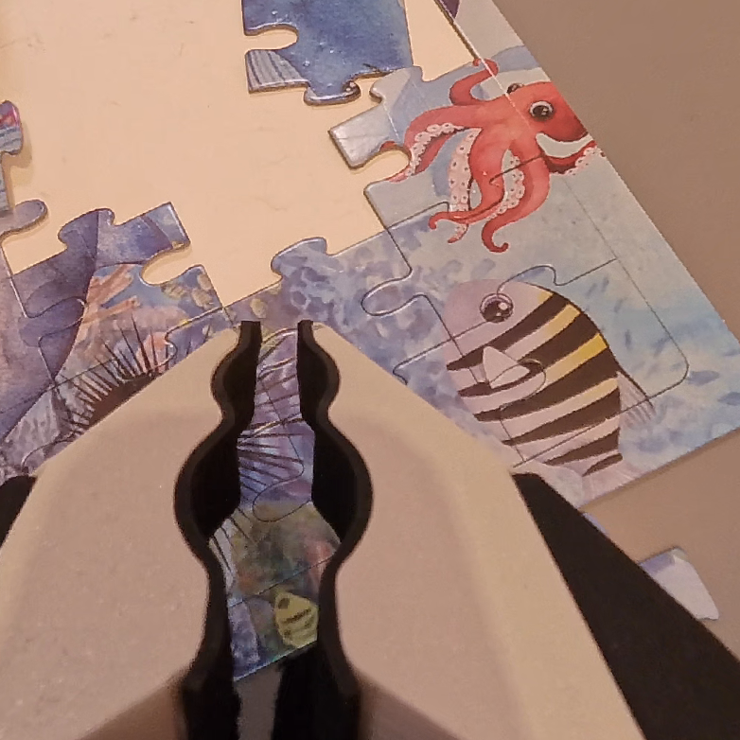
| depth reading for the point at (31, 191) | 20 centimeters |
| range the point at (31, 191) to the point at (573, 95) | 15 centimeters |
| the point at (557, 646) depth from viewpoint | 8 centimeters |
| the point at (80, 684) depth (from camera) | 7 centimeters |
| the point at (711, 163) camera depth | 21 centimeters |
